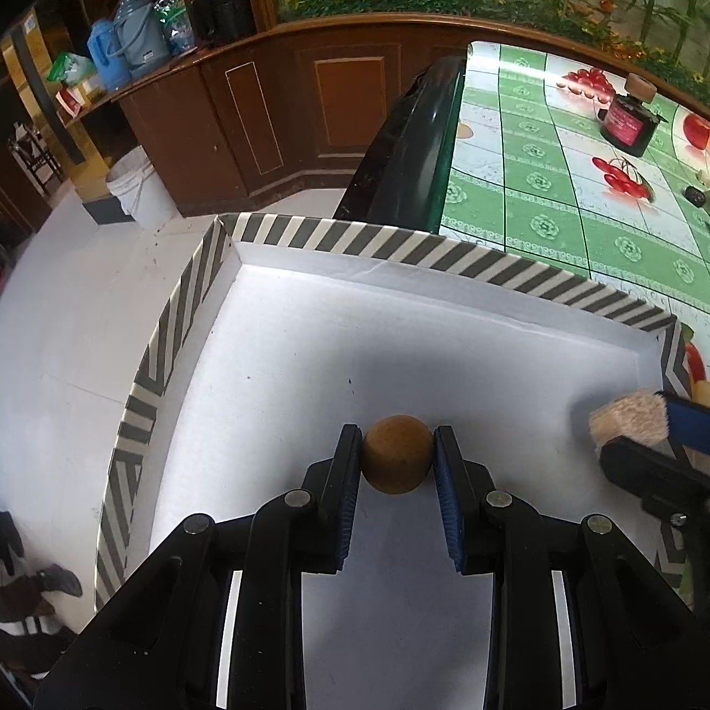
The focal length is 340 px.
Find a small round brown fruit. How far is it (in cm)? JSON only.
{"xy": [398, 462], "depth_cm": 10.6}
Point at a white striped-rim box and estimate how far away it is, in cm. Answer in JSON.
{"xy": [427, 254], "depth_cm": 13.3}
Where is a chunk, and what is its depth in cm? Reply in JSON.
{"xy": [629, 424], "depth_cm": 10.1}
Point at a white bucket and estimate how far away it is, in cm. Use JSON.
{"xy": [137, 194], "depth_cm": 103.5}
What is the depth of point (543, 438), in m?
0.135
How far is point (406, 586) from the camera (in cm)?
10.9
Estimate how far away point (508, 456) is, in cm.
13.1
